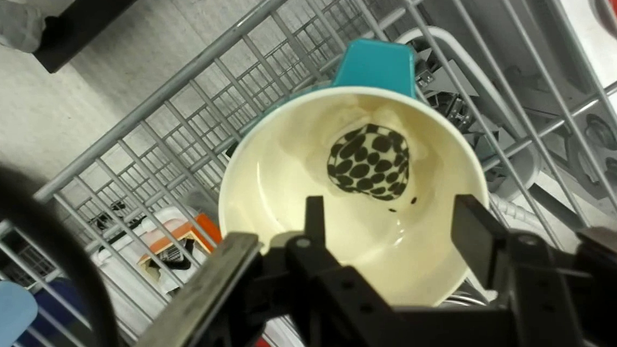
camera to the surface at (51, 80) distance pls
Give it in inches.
about 39.6in

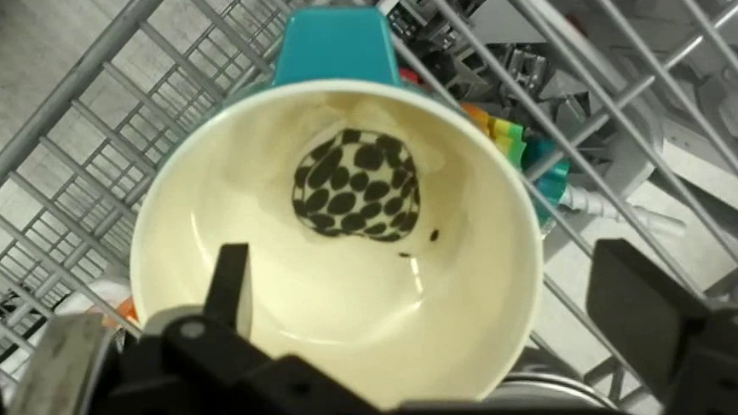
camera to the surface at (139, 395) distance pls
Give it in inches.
about 4.0in

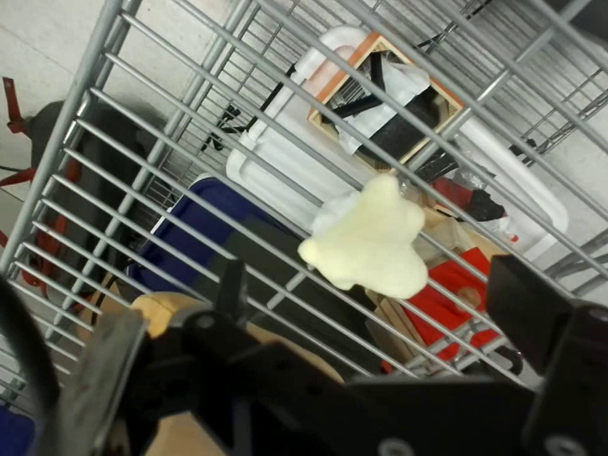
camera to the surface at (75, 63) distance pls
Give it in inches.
about 39.4in

